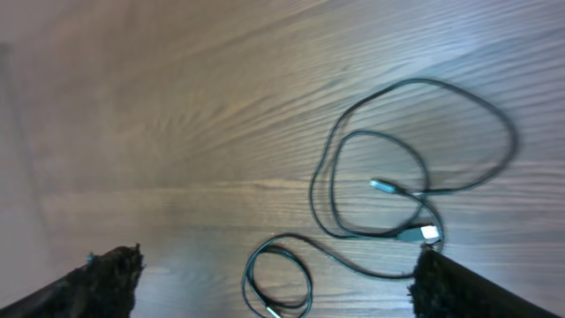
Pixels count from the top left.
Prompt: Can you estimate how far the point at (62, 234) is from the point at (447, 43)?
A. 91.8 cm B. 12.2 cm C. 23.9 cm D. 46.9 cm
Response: A

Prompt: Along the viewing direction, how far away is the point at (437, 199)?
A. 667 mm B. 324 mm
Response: B

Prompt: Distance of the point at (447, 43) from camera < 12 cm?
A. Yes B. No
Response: B

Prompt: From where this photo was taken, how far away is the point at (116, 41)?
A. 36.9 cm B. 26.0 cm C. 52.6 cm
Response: C

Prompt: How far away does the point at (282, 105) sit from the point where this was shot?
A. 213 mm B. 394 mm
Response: B

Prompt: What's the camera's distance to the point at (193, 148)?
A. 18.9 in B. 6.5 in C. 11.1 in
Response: A

